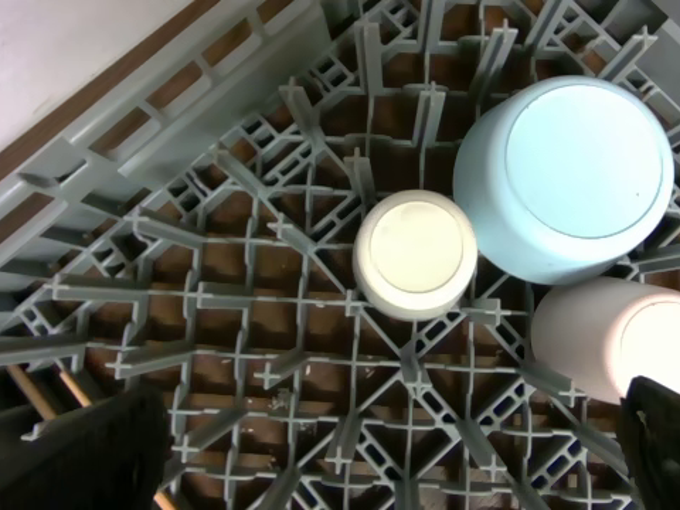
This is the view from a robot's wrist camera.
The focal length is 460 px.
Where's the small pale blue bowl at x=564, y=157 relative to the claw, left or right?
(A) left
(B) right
B
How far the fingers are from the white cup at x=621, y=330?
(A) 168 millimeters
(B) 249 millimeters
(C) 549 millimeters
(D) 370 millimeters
A
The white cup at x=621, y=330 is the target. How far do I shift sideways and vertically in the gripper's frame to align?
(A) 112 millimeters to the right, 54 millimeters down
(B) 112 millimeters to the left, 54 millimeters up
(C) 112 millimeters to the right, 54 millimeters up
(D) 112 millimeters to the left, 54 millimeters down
A
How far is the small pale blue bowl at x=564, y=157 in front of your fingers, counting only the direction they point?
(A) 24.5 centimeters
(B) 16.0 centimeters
B
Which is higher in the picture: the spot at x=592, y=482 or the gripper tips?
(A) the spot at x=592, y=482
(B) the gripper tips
B
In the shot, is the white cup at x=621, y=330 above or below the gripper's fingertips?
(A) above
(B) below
A
